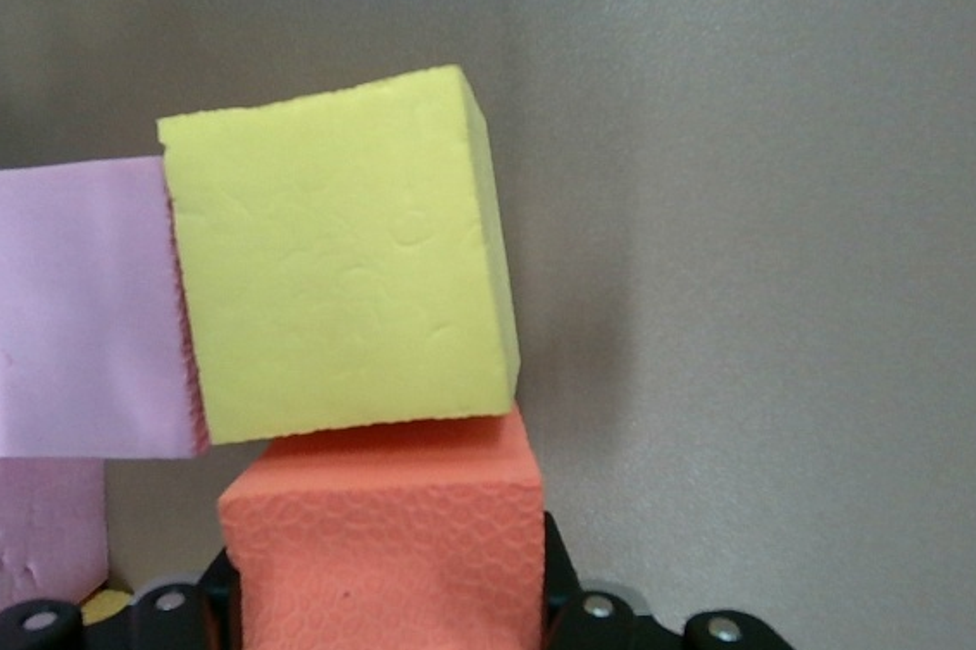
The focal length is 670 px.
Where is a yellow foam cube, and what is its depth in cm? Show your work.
Pixel: (338, 221)
Opposite edges: (317, 96), (369, 423)
Size in pixels = √((369 - 317)² + (423 - 96)²) = 331 px
Actual size ≈ 6.0 cm
Distance = focal length × actual size / size in pixels = 670 × 6.0 / 331 = 12.1 cm
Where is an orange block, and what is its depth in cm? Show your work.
Pixel: (388, 554)
Opposite edges: (243, 592), (543, 557)
Size in pixels = √((543 - 243)² + (592 - 557)²) = 302 px
Actual size ≈ 5.4 cm
Distance = focal length × actual size / size in pixels = 670 × 5.4 / 302 = 12.0 cm
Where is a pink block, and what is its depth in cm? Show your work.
Pixel: (35, 276)
Opposite edges: (33, 169), (56, 456)
Size in pixels = √((56 - 33)² + (456 - 169)²) = 288 px
Actual size ≈ 5.7 cm
Distance = focal length × actual size / size in pixels = 670 × 5.7 / 288 = 13.3 cm
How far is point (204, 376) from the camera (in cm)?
12.7
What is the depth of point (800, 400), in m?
0.172
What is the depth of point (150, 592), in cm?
11.6
